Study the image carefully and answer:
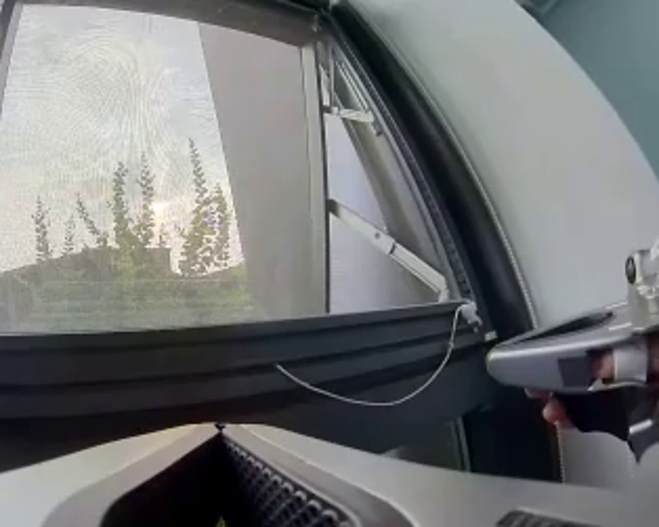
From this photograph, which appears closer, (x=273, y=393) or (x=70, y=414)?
(x=70, y=414)

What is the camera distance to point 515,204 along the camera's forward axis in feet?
1.51

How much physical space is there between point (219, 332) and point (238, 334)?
0.049ft

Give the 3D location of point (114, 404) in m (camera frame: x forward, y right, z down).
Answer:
(0.157, -0.129, 0.091)

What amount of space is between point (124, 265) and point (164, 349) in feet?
1.22

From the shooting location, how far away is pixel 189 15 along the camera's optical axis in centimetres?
53.3

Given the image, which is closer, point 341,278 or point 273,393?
point 273,393

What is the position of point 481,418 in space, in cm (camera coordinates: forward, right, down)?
(45.4, 23.6, 22.4)

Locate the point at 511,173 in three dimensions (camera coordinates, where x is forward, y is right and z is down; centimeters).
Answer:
(46.4, 27.2, -12.9)

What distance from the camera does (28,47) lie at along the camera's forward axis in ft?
1.12

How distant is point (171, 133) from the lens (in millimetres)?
524

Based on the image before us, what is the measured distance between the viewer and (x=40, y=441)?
12.5cm

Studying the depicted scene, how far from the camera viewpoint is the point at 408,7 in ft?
1.86

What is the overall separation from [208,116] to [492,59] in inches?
20.19

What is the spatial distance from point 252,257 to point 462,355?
41.6 centimetres

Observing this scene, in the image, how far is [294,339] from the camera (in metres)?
0.25

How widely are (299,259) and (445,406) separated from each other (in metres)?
0.44

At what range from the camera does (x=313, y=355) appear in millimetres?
256

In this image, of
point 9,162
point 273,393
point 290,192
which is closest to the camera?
point 273,393

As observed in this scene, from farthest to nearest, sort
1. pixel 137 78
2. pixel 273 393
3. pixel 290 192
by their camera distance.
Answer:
pixel 290 192 → pixel 137 78 → pixel 273 393

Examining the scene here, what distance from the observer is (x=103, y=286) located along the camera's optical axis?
44.5 cm

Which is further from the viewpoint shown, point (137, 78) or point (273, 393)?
point (137, 78)

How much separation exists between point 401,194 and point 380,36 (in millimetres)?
369
